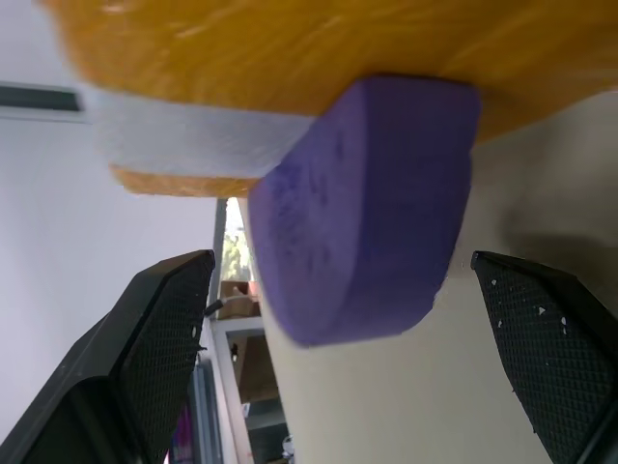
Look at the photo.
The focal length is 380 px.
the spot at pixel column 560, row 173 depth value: 9 cm.
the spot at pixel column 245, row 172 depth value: 10 cm.
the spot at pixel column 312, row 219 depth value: 8 cm.
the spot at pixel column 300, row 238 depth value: 8 cm.
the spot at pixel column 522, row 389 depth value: 8 cm.
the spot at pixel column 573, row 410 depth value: 7 cm.
